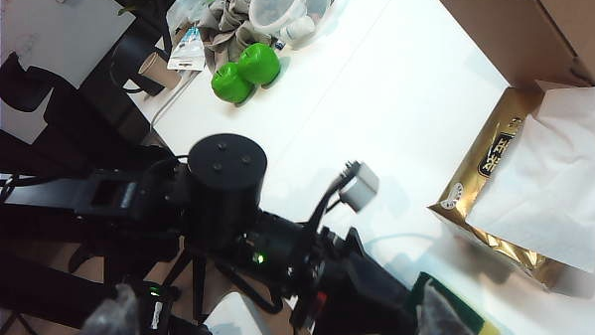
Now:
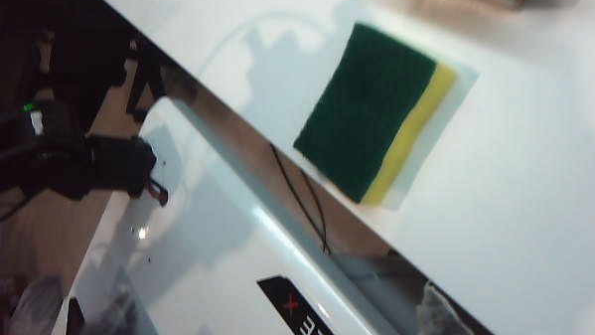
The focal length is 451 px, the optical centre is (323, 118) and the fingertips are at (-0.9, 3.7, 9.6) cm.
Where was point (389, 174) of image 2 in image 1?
out of view
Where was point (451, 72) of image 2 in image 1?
[495, 331]
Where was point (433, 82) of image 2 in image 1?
out of view
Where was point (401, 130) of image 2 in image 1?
out of view
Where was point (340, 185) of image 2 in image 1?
out of view
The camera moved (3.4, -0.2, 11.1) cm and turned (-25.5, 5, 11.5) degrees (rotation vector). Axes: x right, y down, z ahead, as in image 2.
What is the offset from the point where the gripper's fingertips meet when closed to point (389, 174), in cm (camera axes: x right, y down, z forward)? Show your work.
In image 1: out of view, so can't triangulate
Depth by eye ≈ 28.7 cm
Right of the camera = (x - centre x) * depth / focal length = (389 - 323) * 28.7 / 451 = 4.2 cm
Down from the camera = (y - centre y) * depth / focal length = (174 - 118) * 28.7 / 451 = 3.6 cm
From the fingertips = (right, down, depth) - fingertips = (4.2, 3.6, 28.7) - (-0.9, 3.7, 9.6) = (5.1, -0.1, 19.1) cm
Would closing now pinch that exact spot? no
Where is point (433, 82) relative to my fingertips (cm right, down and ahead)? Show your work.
In image 1: out of view, so can't triangulate
Depth by eye ≈ 26.2 cm
Right of the camera = (x - centre x) * depth / focal length = (433 - 323) * 26.2 / 451 = 6.4 cm
Down from the camera = (y - centre y) * depth / focal length = (82 - 118) * 26.2 / 451 = -2.1 cm
From the fingertips = (right, down, depth) - fingertips = (6.4, -2.1, 26.2) - (-0.9, 3.7, 9.6) = (7.3, -5.8, 16.6) cm
Would closing now pinch that exact spot? no
